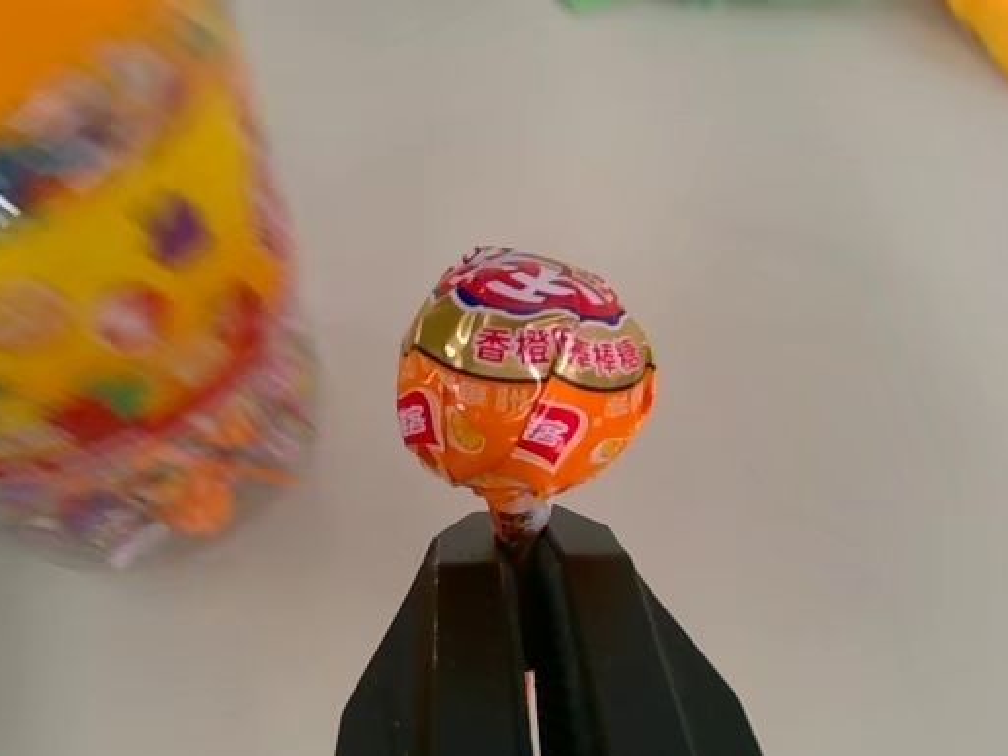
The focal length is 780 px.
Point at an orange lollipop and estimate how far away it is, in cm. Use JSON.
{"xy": [526, 376], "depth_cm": 7.9}
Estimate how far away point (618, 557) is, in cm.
8.3
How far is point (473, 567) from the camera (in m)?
0.082
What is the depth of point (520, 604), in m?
0.087
